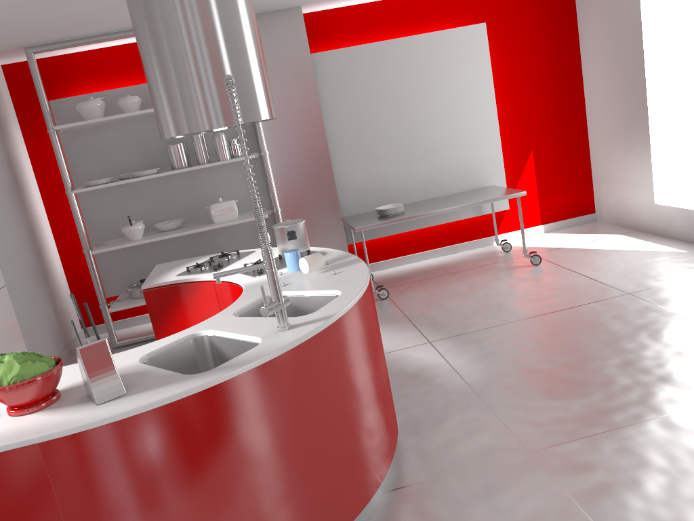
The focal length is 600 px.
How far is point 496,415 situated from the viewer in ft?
9.98

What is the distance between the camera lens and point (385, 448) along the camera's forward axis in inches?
102

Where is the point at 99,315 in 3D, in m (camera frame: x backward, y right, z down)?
(-5.90, -2.43, 0.54)

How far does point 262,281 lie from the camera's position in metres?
2.99

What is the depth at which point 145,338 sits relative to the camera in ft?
17.6

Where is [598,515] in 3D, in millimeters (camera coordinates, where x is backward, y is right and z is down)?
(-2222, 928, 943)

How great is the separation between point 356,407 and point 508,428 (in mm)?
960

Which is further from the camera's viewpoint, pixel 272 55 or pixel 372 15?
pixel 372 15

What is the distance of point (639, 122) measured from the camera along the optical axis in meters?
5.51

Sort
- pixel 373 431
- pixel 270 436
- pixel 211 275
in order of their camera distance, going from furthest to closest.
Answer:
pixel 211 275 → pixel 373 431 → pixel 270 436

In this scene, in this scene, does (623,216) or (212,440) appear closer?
(212,440)

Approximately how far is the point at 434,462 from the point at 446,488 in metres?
0.20

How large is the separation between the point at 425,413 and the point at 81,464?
189 centimetres

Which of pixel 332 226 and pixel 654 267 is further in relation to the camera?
pixel 332 226

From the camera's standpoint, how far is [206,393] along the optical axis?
185cm

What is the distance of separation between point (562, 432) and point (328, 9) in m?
4.46

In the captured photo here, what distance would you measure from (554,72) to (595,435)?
4.51 metres

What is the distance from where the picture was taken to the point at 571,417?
9.49 feet

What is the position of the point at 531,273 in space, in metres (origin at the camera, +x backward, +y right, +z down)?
(-5.21, 1.60, 0.11)

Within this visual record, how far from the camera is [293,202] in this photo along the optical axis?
18.4ft

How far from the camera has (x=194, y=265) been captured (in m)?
3.54

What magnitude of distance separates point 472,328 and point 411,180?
206cm

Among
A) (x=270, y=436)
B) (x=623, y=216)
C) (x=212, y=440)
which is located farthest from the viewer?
(x=623, y=216)
